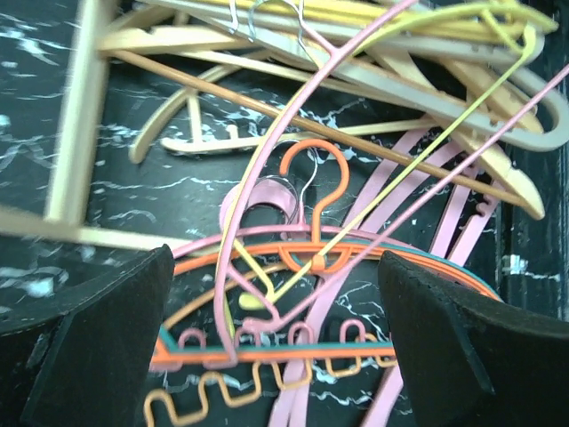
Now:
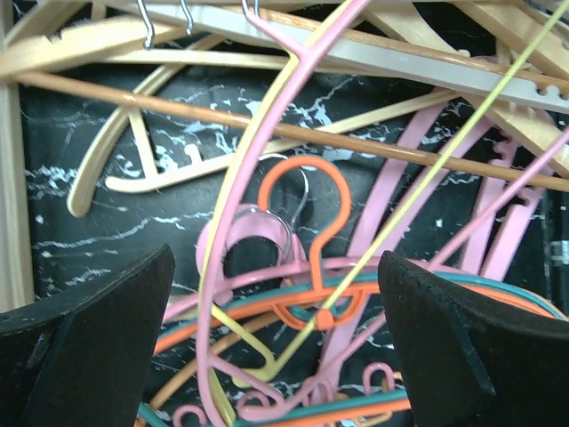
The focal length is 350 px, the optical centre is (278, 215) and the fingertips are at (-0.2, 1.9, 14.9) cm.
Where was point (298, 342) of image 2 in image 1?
[294, 279]
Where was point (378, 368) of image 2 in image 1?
[353, 324]
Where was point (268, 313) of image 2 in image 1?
[272, 258]
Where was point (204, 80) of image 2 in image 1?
[247, 83]
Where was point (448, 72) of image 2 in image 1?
[428, 101]
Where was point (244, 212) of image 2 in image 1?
[263, 183]
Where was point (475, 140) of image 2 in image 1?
[447, 159]
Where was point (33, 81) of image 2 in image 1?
[126, 57]
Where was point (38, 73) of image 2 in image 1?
[130, 52]
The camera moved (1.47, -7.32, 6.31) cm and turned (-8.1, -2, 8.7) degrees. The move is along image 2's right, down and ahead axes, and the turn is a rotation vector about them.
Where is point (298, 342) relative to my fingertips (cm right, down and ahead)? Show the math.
Match in image 1: (294, 279)
Lens distortion: small
Without the rotation = (294, 279) rotated by (8.1, 2, -8.7) degrees = (312, 225)
Disparity in y = 225 - 342 = -117 px
Pixels from centre = 225 - 215 = 10 px
Depth = (focal length * move down - pixels from centre * move ahead) / disparity = (350 * (-7.32) - 10 * 6.31) / (-117) = (-2562 - 63.1) / (-117) = -2625.1 / (-117) = 22.4 cm
Right of the camera = (x - centre x) * depth / focal length = (298 - 278) * 22.4 / 350 = 1.3 cm
Down from the camera = (y - centre y) * depth / focal length = (342 - 215) * 22.4 / 350 = 8.1 cm
From the fingertips = (right, down, depth) - fingertips = (1.3, 8.1, 22.4) - (-0.2, 1.9, 14.9) = (1.5, 6.2, 7.5) cm
Between the fingers? no
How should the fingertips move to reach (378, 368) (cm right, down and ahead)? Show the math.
Match in image 1: (353, 324)
Lens distortion: small
Without the rotation = (353, 324) rotated by (8.1, 2, -8.7) degrees = (375, 259)
Disparity in y = 259 - 368 = -109 px
Pixels from centre = 259 - 215 = 44 px
Depth = (focal length * move down - pixels from centre * move ahead) / disparity = (350 * (-7.32) - 44 * 6.31) / (-109) = (-2562 - 277.64) / (-109) = -2839.64 / (-109) = 26.1 cm
Right of the camera = (x - centre x) * depth / focal length = (378 - 278) * 26.1 / 350 = 7.5 cm
Down from the camera = (y - centre y) * depth / focal length = (368 - 215) * 26.1 / 350 = 11.4 cm
From the fingertips = (right, down, depth) - fingertips = (7.5, 11.4, 26.1) - (-0.2, 1.9, 14.9) = (7.7, 9.5, 11.2) cm
Between the fingers? no
